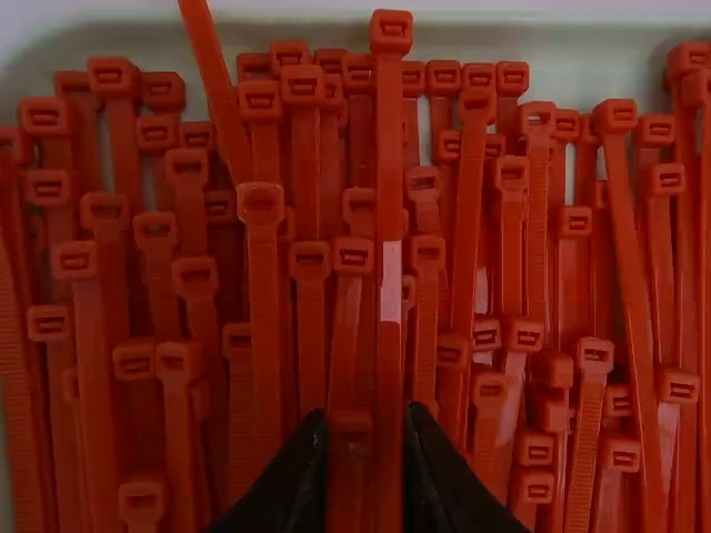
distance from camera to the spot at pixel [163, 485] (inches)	4
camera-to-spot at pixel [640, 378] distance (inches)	4
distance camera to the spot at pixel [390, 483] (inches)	4
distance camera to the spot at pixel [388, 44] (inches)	4
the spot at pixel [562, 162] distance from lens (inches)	5
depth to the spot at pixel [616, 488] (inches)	4
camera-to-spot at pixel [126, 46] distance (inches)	4
